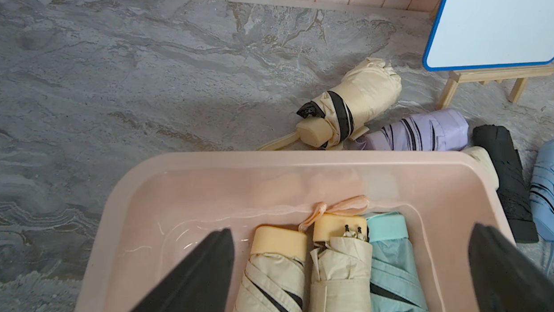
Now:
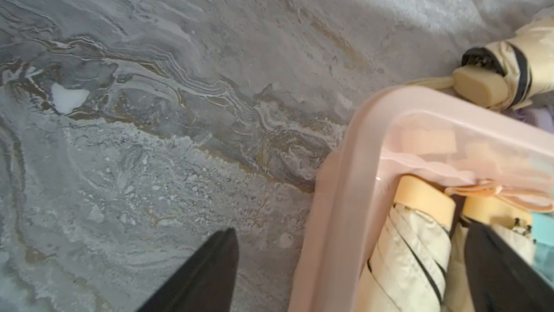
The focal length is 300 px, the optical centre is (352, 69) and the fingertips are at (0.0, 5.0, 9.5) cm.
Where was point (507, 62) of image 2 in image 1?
[326, 106]
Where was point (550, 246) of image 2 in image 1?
[398, 239]
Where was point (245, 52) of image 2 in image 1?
[92, 176]
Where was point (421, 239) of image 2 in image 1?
[270, 276]
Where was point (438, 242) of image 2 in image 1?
[287, 273]
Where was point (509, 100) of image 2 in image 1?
[336, 134]
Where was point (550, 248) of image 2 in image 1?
[399, 241]
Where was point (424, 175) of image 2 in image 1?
[273, 220]
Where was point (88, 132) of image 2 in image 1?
out of view
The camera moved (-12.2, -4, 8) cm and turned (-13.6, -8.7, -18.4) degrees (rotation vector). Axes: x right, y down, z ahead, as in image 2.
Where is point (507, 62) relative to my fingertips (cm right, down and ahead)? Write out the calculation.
Same point in image 1: (326, 106)
Lens distortion: small
Corrected for the turn = (326, 106) rotated by (13.6, 8.7, 18.4) degrees = (372, 33)
Parallax in x = 372 - 507 = -135 px
Pixels from centre = 372 - 352 = 20 px
Depth = (focal length · move right - pixels from centre · move ahead) / parallax = (300 · (-12.2) - 20 · 8) / (-135) = (-3660 - 160) / (-135) = -3820 / (-135) = 28.3 cm
Right of the camera = (x - centre x) · depth / focal length = (507 - 352) · 28.3 / 300 = 14.6 cm
Down from the camera = (y - centre y) · depth / focal length = (62 - 69) · 28.3 / 300 = -0.7 cm
Offset = (right, down, depth) - fingertips = (14.6, -0.7, 28.3) - (0.0, 5.0, 9.5) = (14.6, -5.7, 18.8) cm
Would closing now pinch that exact spot? no
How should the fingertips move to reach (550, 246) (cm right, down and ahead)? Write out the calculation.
Same point in image 1: (398, 239)
Lens distortion: small
Corrected for the turn = (398, 239) rotated by (13.6, 8.7, 18.4) degrees = (397, 170)
Parallax in x = 397 - 550 = -153 px
Pixels from centre = 397 - 352 = 45 px
Depth = (focal length · move right - pixels from centre · move ahead) / parallax = (300 · (-12.2) - 45 · 8) / (-153) = (-3660 - 360) / (-153) = -4020 / (-153) = 26.3 cm
Right of the camera ≈ 17.5 cm
Down from the camera ≈ 14.6 cm
Offset = (right, down, depth) - fingertips = (17.5, 14.6, 26.3) - (0.0, 5.0, 9.5) = (17.5, 9.6, 16.8) cm
Would closing now pinch that exact spot? no
